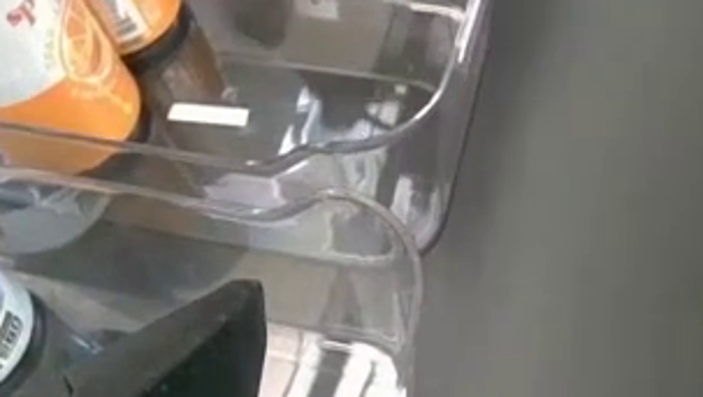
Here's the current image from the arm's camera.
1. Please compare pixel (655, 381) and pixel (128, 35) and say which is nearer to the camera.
pixel (655, 381)
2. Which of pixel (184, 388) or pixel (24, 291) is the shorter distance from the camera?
pixel (184, 388)
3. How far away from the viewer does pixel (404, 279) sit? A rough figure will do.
306 mm
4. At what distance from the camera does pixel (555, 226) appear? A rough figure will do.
307 mm
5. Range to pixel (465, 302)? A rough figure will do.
298 mm
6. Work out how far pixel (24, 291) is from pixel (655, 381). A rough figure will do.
251 mm
